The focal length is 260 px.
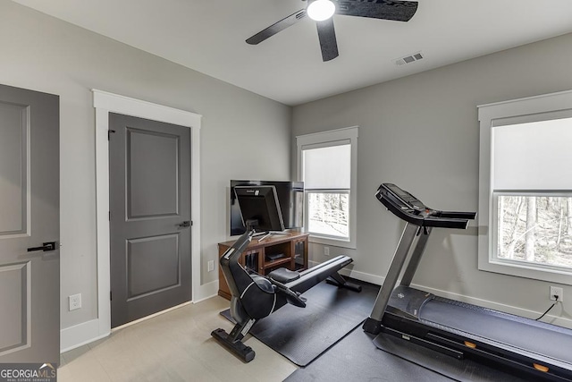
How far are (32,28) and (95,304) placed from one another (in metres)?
2.36

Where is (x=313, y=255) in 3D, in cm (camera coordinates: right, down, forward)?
(45, 106, 431)

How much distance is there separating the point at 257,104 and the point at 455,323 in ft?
11.5

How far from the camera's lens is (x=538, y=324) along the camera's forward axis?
223 cm

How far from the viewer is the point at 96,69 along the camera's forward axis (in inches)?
95.0

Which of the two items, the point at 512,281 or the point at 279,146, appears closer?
the point at 512,281

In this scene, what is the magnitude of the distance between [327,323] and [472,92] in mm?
2904

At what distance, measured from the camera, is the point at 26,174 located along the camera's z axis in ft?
6.22

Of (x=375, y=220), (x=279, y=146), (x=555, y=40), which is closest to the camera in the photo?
(x=555, y=40)

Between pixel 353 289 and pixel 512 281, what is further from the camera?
pixel 353 289

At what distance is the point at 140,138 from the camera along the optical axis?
105 inches

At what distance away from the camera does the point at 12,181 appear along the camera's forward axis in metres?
1.85

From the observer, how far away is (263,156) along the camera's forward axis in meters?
4.03

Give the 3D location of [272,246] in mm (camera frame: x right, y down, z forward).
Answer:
(-202, 808, 3832)

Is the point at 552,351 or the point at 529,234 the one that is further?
the point at 529,234

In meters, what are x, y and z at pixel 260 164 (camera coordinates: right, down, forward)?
(-0.39, -0.41, 3.97)

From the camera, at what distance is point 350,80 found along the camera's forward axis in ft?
11.4

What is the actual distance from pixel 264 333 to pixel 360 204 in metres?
2.12

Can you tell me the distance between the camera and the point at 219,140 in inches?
135

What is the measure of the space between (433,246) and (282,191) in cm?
210

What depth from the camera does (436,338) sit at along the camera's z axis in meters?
2.18

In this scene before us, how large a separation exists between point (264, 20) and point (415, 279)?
3.28m

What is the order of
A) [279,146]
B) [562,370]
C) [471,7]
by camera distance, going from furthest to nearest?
1. [279,146]
2. [471,7]
3. [562,370]
